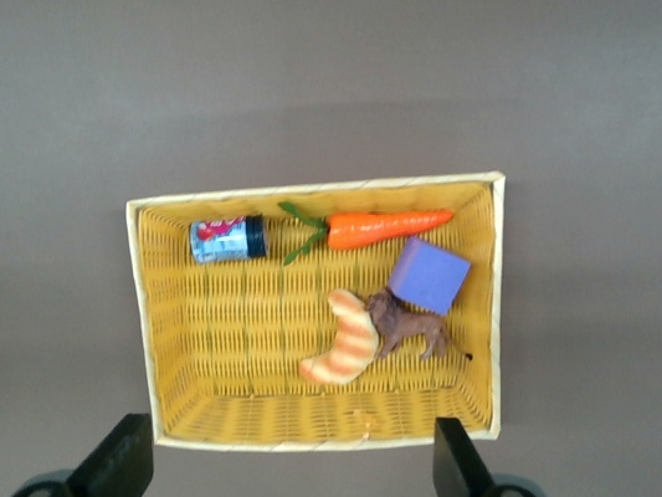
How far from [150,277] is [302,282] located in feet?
0.551

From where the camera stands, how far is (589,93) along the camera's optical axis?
1.725 feet

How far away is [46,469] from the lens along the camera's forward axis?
614mm

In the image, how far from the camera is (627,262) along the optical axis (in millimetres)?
549

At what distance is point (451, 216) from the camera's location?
0.535m

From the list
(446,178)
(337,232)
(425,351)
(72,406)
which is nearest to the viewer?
(446,178)

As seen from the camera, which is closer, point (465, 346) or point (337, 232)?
point (337, 232)

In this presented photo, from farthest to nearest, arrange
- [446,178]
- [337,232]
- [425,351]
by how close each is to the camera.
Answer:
[425,351], [337,232], [446,178]

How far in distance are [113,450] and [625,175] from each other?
581 mm

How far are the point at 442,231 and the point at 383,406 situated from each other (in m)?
0.216

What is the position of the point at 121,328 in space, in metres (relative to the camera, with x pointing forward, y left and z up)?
(0.584, 0.257, -0.098)

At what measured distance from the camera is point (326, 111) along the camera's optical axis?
539mm

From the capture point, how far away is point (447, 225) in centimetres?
54.3

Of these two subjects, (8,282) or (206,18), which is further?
(8,282)

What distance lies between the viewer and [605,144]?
1.748 feet

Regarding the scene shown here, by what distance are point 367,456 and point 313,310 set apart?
19.7 centimetres

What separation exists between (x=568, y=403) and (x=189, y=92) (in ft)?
1.890

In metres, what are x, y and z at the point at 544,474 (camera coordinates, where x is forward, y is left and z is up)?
(0.589, -0.265, -0.280)

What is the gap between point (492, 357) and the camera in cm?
51.0

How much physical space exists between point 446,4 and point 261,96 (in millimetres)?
224

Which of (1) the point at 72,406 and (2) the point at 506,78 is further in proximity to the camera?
(1) the point at 72,406

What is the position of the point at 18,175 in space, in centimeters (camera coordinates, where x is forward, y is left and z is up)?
(56.3, 37.0, 8.6)

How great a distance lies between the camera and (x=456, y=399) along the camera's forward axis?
556mm
